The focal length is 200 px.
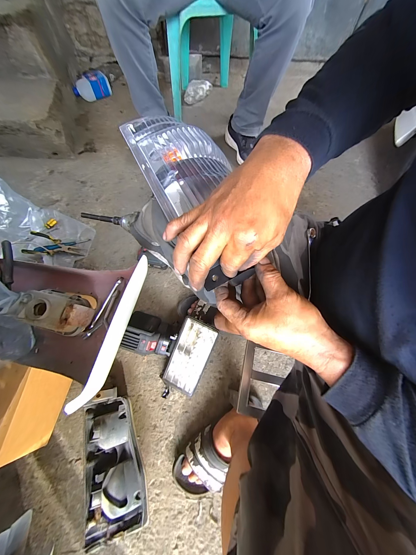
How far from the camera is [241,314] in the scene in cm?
23.4

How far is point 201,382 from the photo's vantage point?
62.0cm

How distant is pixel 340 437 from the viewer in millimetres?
217

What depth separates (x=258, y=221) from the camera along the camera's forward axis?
176 millimetres

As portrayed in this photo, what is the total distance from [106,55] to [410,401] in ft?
6.690

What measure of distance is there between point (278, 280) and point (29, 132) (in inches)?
49.46

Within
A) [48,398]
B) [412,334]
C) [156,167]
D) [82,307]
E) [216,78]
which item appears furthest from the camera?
[216,78]

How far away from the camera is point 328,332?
0.687 ft

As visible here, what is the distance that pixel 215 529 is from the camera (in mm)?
497

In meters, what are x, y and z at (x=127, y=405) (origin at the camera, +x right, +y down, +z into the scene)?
(-0.220, 0.351, 0.549)

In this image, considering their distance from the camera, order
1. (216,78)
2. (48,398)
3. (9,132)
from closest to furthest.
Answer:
(48,398) < (9,132) < (216,78)

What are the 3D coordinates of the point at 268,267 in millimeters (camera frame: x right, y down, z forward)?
(74, -12, 243)

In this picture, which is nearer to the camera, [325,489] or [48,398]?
[325,489]

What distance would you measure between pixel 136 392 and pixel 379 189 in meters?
1.303

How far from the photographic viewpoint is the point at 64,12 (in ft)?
3.642

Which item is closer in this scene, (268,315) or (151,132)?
(268,315)

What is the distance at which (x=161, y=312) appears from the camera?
27.41 inches

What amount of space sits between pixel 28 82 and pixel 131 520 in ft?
5.811

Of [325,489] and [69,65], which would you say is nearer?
[325,489]

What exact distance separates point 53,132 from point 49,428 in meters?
1.146

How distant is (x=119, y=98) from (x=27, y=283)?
4.209 feet

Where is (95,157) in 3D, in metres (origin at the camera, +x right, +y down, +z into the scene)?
(-0.556, -0.593, 0.997)

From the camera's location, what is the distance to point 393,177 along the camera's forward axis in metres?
0.944
